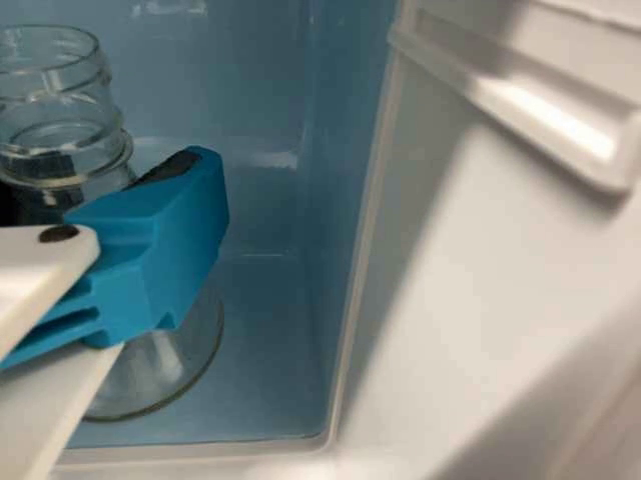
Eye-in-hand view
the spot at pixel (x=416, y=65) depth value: 9 cm
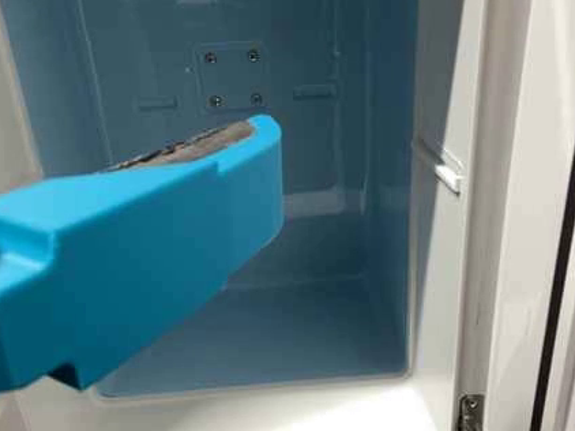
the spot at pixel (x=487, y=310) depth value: 27 cm
